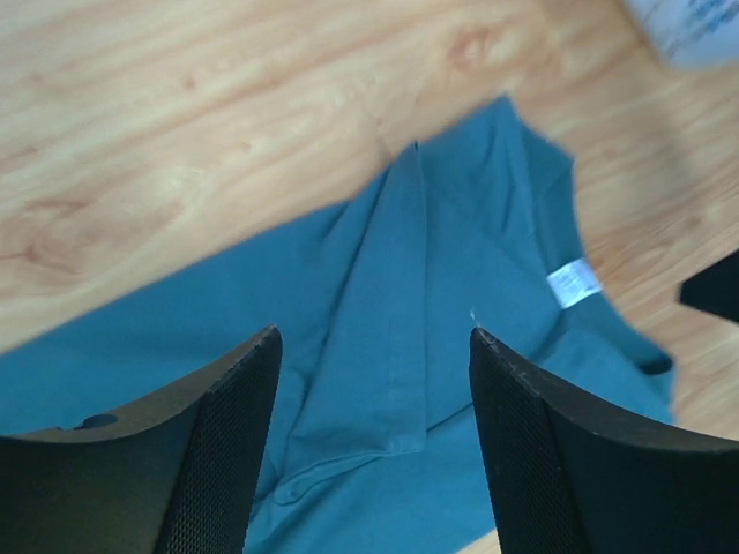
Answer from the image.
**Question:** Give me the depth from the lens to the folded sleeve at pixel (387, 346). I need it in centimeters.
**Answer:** 28.7

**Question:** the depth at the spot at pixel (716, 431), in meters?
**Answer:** 0.334

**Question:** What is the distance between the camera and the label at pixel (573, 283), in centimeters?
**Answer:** 31.2

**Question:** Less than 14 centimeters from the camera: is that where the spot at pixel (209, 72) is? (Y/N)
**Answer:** N

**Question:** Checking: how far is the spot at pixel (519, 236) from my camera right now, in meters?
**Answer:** 0.301

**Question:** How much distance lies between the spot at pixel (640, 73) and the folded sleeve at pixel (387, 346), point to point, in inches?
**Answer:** 10.8

